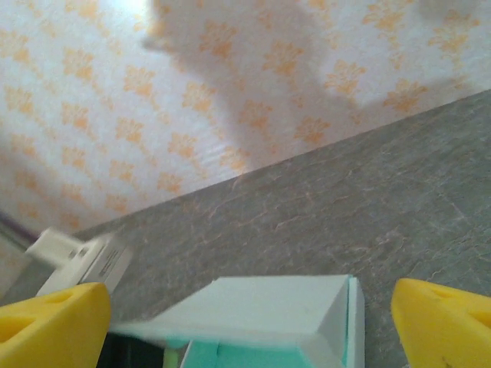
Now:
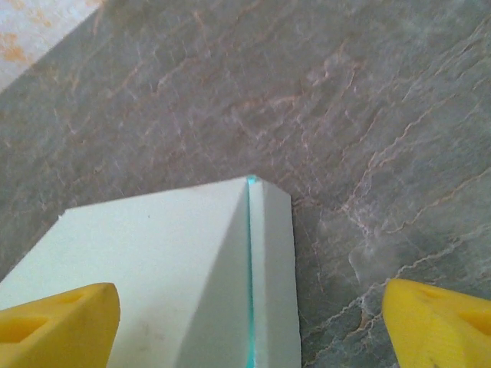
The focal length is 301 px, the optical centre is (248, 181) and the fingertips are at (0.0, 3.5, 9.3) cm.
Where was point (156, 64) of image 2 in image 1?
[276, 214]
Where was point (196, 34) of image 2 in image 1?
[306, 204]
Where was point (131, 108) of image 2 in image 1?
[255, 235]
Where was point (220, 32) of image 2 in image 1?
[322, 206]
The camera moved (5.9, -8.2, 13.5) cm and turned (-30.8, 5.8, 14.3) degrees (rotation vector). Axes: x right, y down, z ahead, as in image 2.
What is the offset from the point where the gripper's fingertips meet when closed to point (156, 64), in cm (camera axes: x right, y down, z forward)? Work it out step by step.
Same point in image 1: (276, 214)
Lens distortion: small
With the camera's turn undone = (276, 214) rotated by (30.8, -5.8, -14.3) degrees = (232, 40)
Shift in x = 232 - 156 = 76 px
Pixels from centre = 232 - 248 = -16 px
Depth = (focal length · move right - pixels from centre · move ahead) / shift = (301 · 5.9 - (-16) · 13.5) / 76 = (1775.9 - (-216)) / 76 = 1991.9 / 76 = 26.2 cm
Right of the camera ≈ -8.2 cm
Down from the camera ≈ -10.3 cm
From the fingertips = (right, down, depth) - fingertips = (-8.2, -10.3, 26.2) - (0.0, 3.5, 9.3) = (-8.2, -13.8, 16.9) cm
Is that point where the fingertips would close? no
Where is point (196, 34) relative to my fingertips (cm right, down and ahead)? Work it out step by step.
Same point in image 1: (306, 204)
Lens distortion: small
With the camera's turn undone = (306, 204) rotated by (30.8, -5.8, -14.3) degrees = (262, 20)
Shift in x = 262 - 196 = 66 px
Pixels from centre = 262 - 248 = 14 px
Depth = (focal length · move right - pixels from centre · move ahead) / shift = (301 · 5.9 - 14 · 13.5) / 66 = (1775.9 - 189) / 66 = 1586.9 / 66 = 24.0 cm
Right of the camera = (x - centre x) · depth / focal length = (196 - 248) · 24.0 / 301 = -4.1 cm
Down from the camera = (y - centre y) · depth / focal length = (34 - 181) · 24.0 / 301 = -11.7 cm
From the fingertips = (right, down, depth) - fingertips = (-4.1, -11.7, 24.0) - (0.0, 3.5, 9.3) = (-4.1, -15.2, 14.7) cm
Is that point where the fingertips would close? no
